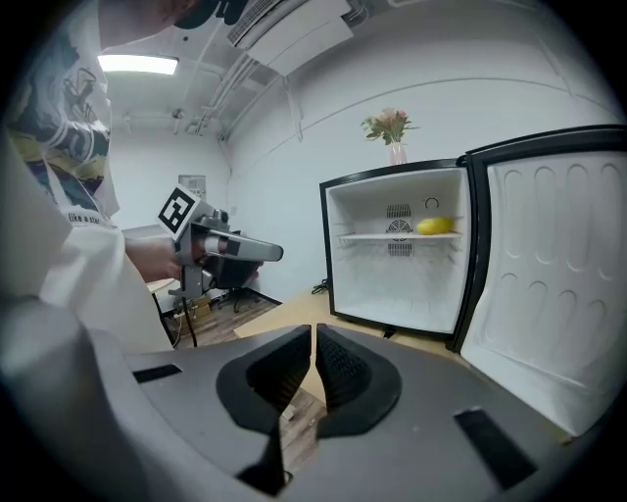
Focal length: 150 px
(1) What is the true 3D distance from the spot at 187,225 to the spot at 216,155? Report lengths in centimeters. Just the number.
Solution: 311.5
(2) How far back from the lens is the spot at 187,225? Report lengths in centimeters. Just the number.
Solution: 15.5
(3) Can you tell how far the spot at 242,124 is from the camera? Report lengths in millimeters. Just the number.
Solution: 1920
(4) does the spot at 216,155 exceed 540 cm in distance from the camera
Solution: no
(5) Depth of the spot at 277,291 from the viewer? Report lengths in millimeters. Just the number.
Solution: 2054
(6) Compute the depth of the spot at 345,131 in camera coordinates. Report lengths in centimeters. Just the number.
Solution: 104.4
